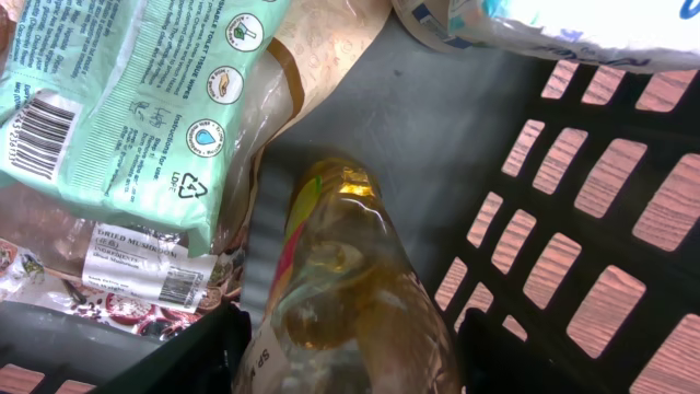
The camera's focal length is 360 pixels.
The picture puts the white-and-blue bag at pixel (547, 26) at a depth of 6 cm.
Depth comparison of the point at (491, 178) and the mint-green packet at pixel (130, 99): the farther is the point at (491, 178).
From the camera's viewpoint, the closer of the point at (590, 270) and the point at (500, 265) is the point at (590, 270).
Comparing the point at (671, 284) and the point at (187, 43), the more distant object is the point at (187, 43).
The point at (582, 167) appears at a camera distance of 13 cm.
